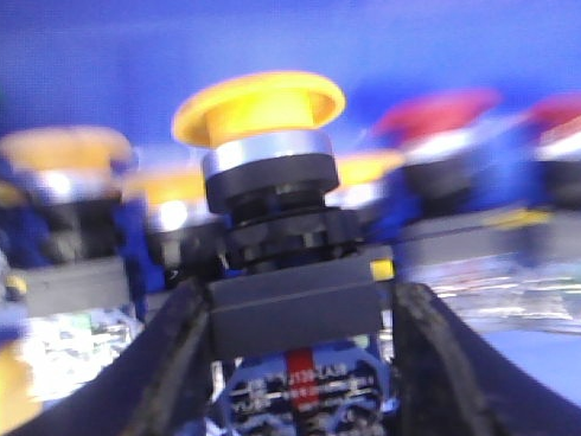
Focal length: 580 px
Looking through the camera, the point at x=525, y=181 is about 24.1 cm away.
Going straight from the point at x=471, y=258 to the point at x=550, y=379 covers 6.8 cm.
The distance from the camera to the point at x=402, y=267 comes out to 22.0 cm.
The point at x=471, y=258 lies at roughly 22.0 cm from the camera.
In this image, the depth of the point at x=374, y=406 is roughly 10.8 cm.
